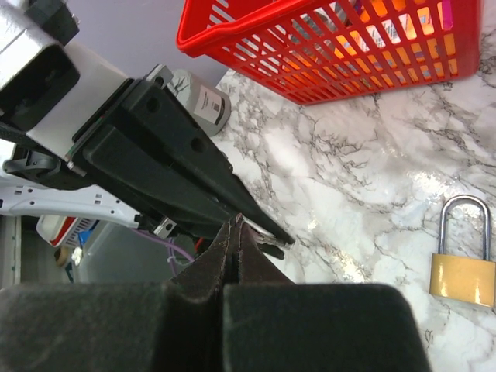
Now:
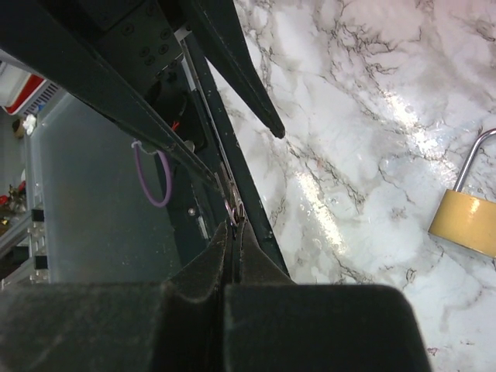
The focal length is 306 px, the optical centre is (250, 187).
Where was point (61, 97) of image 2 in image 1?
[102, 228]
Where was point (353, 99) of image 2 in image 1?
[339, 192]
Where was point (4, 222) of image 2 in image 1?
hidden
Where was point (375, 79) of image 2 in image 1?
[352, 173]
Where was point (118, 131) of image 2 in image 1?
[155, 249]
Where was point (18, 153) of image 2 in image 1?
[60, 279]
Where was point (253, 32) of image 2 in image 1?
[250, 152]
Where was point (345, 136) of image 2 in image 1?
[341, 222]
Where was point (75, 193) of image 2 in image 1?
hidden
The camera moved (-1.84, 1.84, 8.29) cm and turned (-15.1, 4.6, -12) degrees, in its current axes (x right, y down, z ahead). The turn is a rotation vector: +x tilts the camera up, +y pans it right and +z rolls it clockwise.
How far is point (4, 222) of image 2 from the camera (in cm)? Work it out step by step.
Same point in image 1: hidden, so can't triangulate
Depth by eye ≈ 190.1 cm
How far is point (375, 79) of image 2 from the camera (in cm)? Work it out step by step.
Same point in image 1: (352, 173)
Lens distortion: small
With the camera's turn undone = (352, 173) rotated by (15.1, -4.6, 12) degrees = (338, 111)
Disparity in x = 338 - 375 = -37 px
Pixels from centre = 338 - 250 = 88 px
Depth = (focal length × move right - pixels from centre × move ahead) / disparity = (306 × (-1.84) - 88 × 8.29) / (-37) = (-563.04 - 729.52) / (-37) = -1292.56 / (-37) = 34.9 cm
